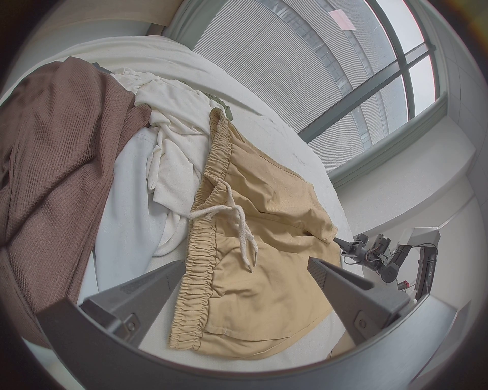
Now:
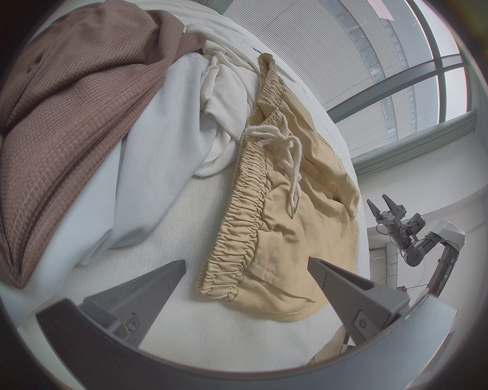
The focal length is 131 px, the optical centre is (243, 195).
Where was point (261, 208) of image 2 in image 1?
[211, 279]
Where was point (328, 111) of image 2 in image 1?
[300, 132]
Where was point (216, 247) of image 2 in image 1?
[175, 317]
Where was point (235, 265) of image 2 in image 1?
[193, 327]
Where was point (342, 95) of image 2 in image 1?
[311, 115]
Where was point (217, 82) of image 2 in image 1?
[161, 167]
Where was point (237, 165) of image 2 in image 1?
[187, 244]
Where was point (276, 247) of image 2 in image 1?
[229, 308]
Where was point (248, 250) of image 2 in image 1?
[202, 316]
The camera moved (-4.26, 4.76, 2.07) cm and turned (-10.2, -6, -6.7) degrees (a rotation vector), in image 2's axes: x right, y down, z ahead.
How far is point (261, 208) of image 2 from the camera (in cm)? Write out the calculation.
In image 1: (211, 279)
Lens distortion: too large to triangulate
Depth ≈ 10.9 cm
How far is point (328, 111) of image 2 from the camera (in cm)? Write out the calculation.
In image 1: (300, 132)
Lens distortion: too large to triangulate
Depth ≈ 109.5 cm
